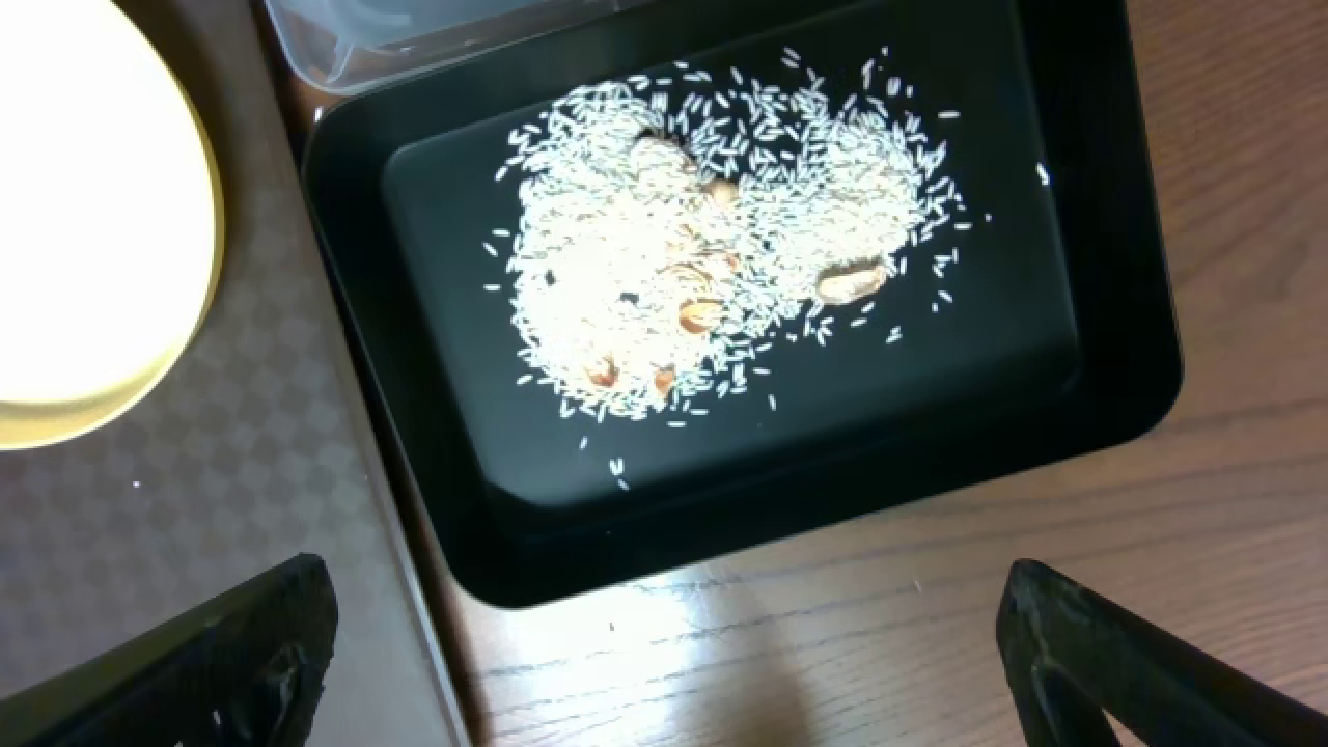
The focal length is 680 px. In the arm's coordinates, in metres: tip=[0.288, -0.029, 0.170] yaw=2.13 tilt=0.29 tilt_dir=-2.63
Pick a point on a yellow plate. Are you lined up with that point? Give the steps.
Yellow plate: at (108, 164)
Spot straight below the gripper: (653, 396)
Error right in the image ≈ -0.208 m
Error up in the image ≈ 0.089 m
Image right, in the arm's axes = (cos(yaw), sin(yaw)) = (cos(2.13), sin(2.13)) = (-0.531, 0.848)
Image up, in the arm's axes = (-sin(yaw), cos(yaw)) = (-0.848, -0.531)
Move = error right × image right + error up × image up = -0.208 × (-0.531, 0.848) + 0.089 × (-0.848, -0.531) = (0.035, -0.224) m
Target = tip + move = (0.288, -0.029) + (0.035, -0.224) = (0.323, -0.253) m
Length of the move = √(0.035² + (-0.224)²) = 0.227 m
Lined up (within 0.02 m)? 0.227 ≥ 0.02, so no
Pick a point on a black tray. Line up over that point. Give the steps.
Black tray: at (1030, 376)
Spot straight below the gripper: (653, 396)
Error right in the image ≈ 0.153 m
Error up in the image ≈ 0.008 m
Image right, in the arm's axes = (cos(yaw), sin(yaw)) = (cos(2.13), sin(2.13)) = (-0.531, 0.848)
Image up, in the arm's axes = (-sin(yaw), cos(yaw)) = (-0.848, -0.531)
Move = error right × image right + error up × image up = 0.153 × (-0.531, 0.848) + 0.008 × (-0.848, -0.531) = (-0.088, 0.125) m
Target = tip + move = (0.288, -0.029) + (-0.088, 0.125) = (0.200, 0.096) m
Length of the move = √((-0.088)² + 0.125²) = 0.153 m
Lined up before moving (within 0.02 m)? 0.153 ≥ 0.02, so no
